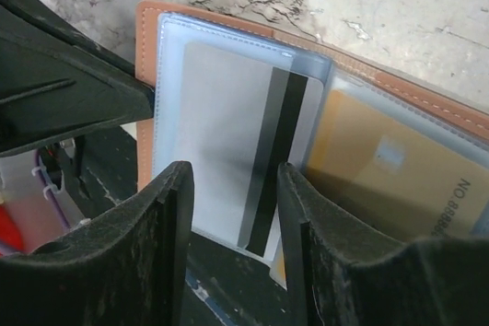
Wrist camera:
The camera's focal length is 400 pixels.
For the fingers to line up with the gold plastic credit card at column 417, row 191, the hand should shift 5 centimeters right.
